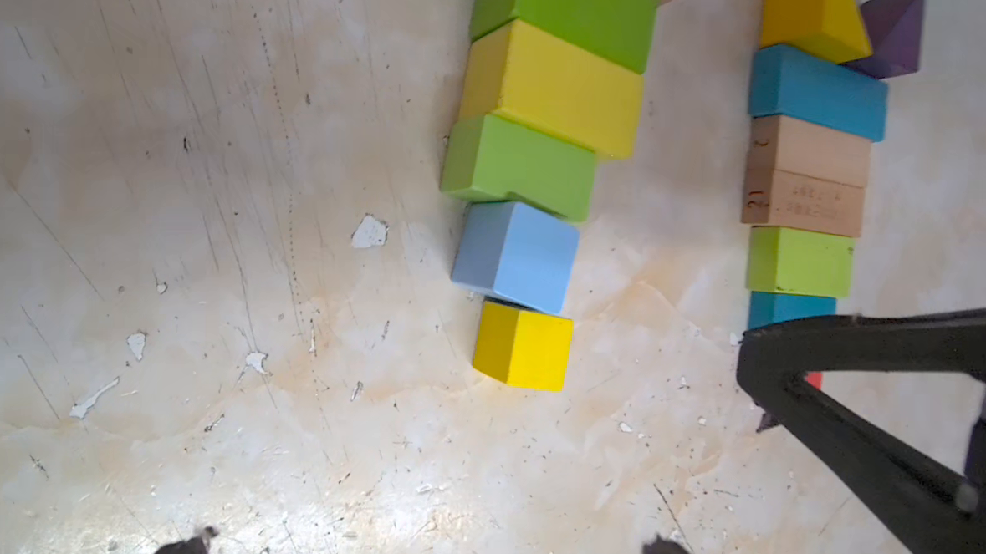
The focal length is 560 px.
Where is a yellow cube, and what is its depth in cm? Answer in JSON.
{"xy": [520, 352], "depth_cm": 19.5}
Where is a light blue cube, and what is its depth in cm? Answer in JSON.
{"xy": [515, 254], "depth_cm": 18.7}
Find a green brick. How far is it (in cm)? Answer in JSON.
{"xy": [799, 261], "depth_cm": 27.1}
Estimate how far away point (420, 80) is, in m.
0.200
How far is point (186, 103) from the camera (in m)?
0.169
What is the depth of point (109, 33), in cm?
15.9
